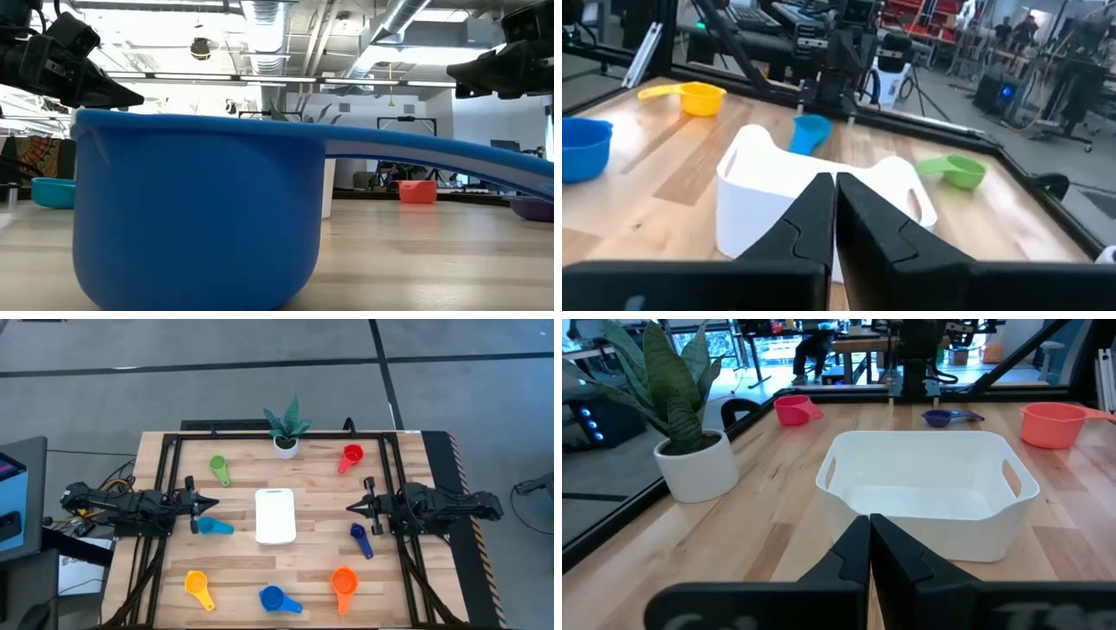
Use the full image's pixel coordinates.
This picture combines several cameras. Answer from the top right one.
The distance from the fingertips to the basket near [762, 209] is 19.7 centimeters.
